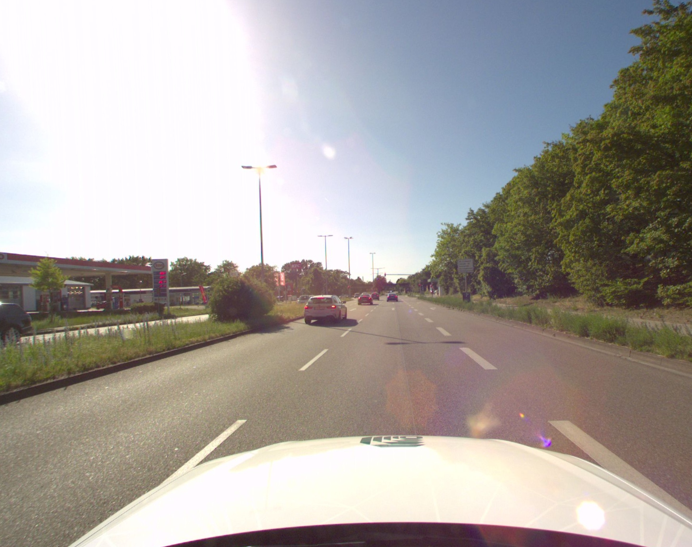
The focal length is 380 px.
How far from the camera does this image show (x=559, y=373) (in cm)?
645

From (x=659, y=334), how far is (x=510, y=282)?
29888mm

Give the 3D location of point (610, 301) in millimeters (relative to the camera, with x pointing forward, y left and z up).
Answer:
(15578, -11681, -1183)

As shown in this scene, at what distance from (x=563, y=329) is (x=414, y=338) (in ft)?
15.9

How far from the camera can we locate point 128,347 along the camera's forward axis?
941 cm

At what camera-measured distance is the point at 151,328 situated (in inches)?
515

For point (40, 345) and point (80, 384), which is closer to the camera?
point (80, 384)

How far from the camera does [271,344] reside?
37.8ft

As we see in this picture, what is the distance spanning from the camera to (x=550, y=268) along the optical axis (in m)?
23.3

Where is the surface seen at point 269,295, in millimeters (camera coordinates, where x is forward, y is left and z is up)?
(20330, 3830, -1151)

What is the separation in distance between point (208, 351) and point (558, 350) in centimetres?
897

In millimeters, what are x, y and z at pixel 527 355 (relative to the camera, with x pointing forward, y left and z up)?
(8448, -4275, -1885)

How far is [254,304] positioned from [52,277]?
22.1m

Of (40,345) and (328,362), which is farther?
(40,345)

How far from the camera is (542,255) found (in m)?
22.9

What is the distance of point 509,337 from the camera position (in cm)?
1161

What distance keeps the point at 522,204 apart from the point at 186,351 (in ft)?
78.2

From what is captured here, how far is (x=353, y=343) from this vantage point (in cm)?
1134

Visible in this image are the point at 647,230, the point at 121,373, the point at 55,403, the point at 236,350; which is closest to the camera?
the point at 55,403

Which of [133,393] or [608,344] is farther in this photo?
[608,344]

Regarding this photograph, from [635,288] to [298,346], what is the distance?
13.8 m

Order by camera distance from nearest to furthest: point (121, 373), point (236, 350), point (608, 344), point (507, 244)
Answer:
point (121, 373) < point (608, 344) < point (236, 350) < point (507, 244)

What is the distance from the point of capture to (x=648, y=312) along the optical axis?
13.6 m
